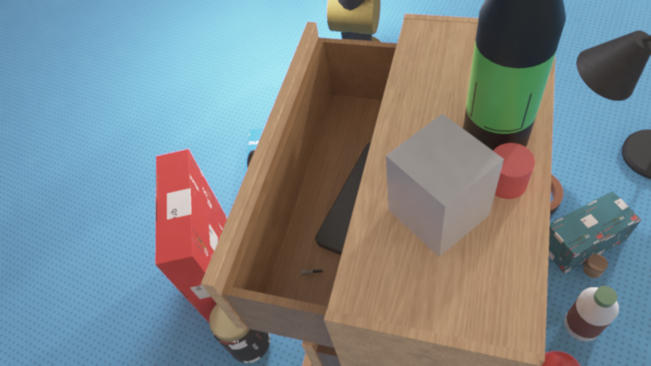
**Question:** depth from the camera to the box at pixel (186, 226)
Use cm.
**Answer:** Approximately 77.3 cm

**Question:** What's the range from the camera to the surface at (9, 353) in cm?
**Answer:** Approximately 99.8 cm

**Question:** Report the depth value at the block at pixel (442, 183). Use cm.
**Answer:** Approximately 37.7 cm

